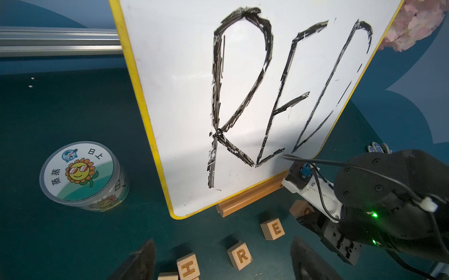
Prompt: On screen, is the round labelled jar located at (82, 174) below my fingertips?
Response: No.

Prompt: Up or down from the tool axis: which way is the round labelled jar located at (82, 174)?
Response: Down.

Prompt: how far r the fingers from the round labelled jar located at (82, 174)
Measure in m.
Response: 0.212 metres.

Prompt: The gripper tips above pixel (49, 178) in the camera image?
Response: No.

